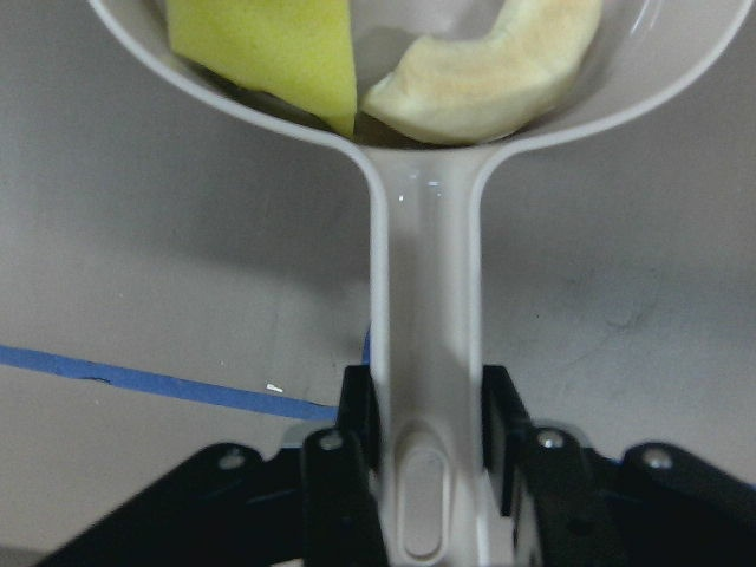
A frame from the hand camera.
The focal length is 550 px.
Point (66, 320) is 0.0 cm above the table.
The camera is 26.0 cm above the table.
